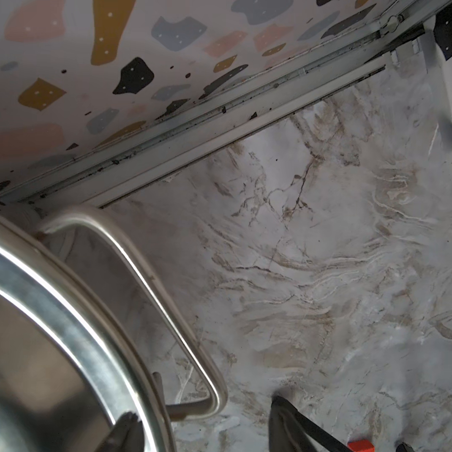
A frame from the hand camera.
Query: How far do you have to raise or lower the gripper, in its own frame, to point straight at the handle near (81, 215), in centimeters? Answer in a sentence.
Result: The gripper's vertical error to the handle near (81, 215), expressed in its own frame, is 5.8 cm up.
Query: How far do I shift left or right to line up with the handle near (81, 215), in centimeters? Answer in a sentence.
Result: The left/right gap between the gripper fingers and the handle near (81, 215) measures 4.3 cm left.
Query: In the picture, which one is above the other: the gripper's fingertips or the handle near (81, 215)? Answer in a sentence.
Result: In the picture, the handle near (81, 215) is above the gripper's fingertips.
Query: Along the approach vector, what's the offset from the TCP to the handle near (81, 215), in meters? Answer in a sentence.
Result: Depth-wise, along the approach, the handle near (81, 215) lies in front of the fingers by 0.031 m.
